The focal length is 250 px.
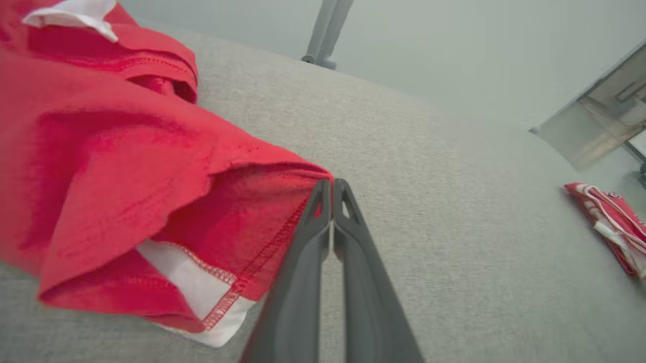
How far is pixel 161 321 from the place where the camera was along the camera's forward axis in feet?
0.381

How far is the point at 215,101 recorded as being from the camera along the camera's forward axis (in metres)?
0.212

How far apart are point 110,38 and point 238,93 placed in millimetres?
102

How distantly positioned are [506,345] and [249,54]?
14.59 inches

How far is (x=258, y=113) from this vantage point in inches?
8.75

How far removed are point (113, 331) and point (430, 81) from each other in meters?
0.873

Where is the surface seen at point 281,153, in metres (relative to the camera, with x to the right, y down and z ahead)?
(-0.017, -0.012, 0.103)

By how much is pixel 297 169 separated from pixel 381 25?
0.659m

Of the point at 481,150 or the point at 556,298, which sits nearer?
the point at 556,298

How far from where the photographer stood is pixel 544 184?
363 mm

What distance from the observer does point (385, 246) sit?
0.187 metres

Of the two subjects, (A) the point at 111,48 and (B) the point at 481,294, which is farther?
(B) the point at 481,294

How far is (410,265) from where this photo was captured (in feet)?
0.609

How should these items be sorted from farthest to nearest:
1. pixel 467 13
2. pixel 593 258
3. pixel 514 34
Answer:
pixel 514 34, pixel 467 13, pixel 593 258

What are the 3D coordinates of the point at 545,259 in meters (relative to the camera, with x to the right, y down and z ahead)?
(0.233, 0.082, 0.252)

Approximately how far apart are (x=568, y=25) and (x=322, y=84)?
866 mm

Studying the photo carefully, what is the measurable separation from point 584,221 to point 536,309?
244 mm

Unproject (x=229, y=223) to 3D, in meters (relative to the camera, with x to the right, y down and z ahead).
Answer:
(-0.042, 0.019, 0.112)

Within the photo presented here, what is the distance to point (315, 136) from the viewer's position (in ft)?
0.757

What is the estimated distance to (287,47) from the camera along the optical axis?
1.992 ft

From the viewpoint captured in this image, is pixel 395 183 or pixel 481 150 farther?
pixel 481 150

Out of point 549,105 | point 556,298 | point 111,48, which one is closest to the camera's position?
point 111,48

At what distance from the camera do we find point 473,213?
0.811ft
